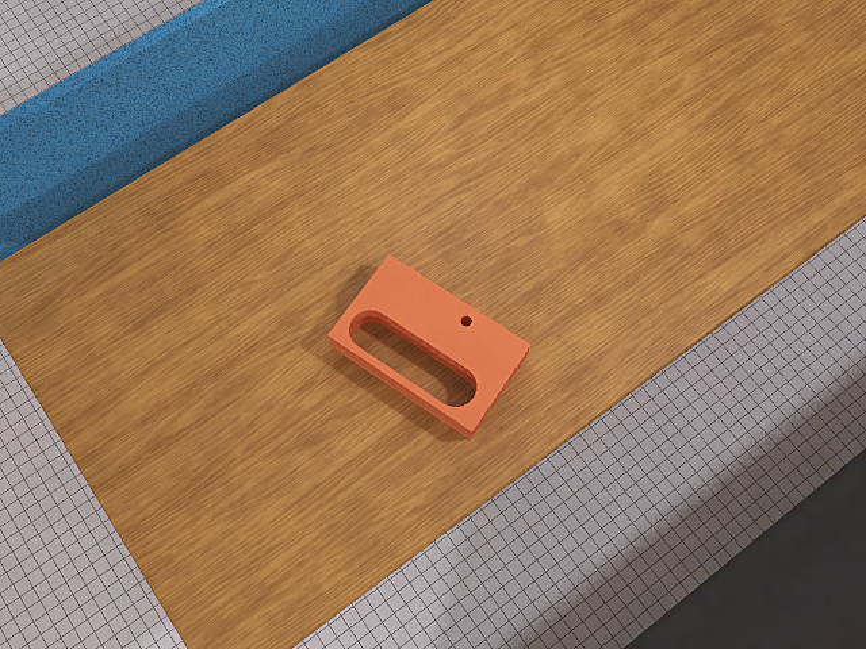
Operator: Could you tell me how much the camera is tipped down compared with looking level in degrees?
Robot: 71 degrees.
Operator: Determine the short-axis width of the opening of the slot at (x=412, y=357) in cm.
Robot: 5 cm.
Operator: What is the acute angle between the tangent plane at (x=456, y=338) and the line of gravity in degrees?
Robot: 90 degrees.
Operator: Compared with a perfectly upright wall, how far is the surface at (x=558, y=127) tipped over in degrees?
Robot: 90 degrees.
